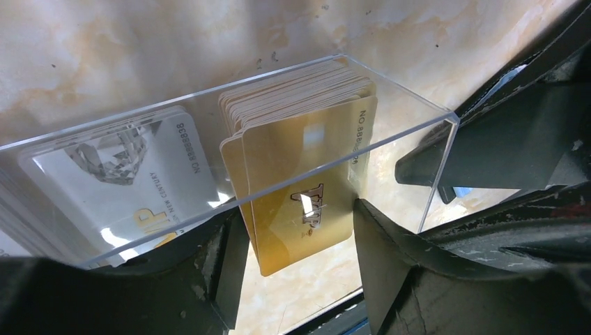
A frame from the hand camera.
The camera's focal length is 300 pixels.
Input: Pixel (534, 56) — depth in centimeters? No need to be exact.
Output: 20 centimetres
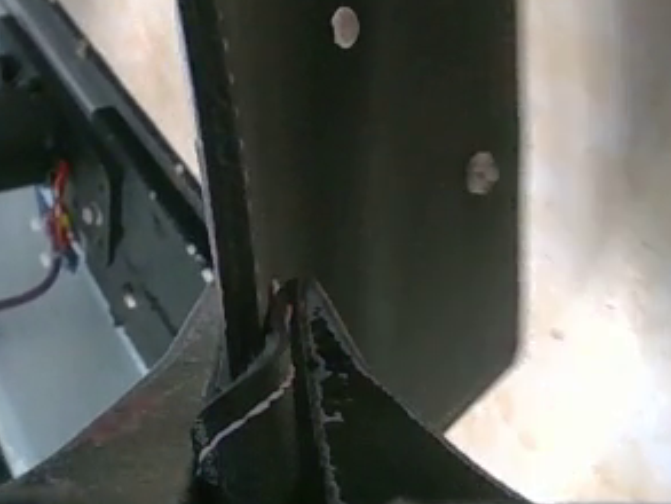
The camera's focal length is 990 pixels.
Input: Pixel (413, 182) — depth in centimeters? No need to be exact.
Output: 18 centimetres
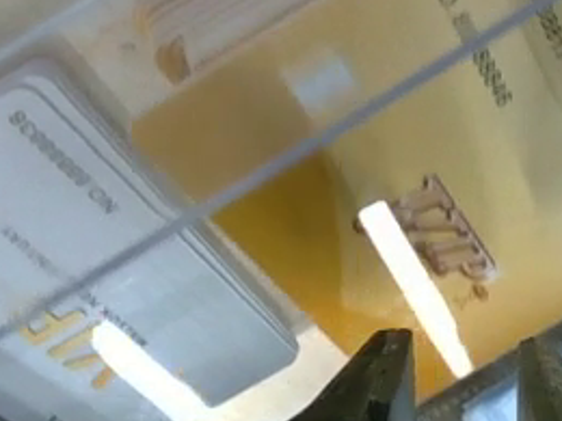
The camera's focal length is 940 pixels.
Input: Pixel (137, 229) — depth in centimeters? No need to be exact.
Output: 17 centimetres
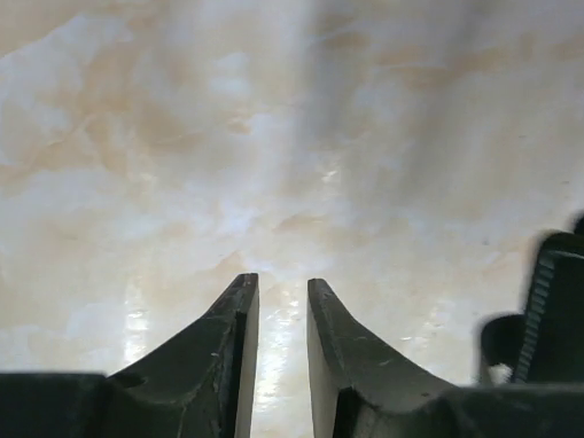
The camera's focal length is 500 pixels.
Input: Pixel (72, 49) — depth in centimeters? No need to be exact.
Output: 15 centimetres
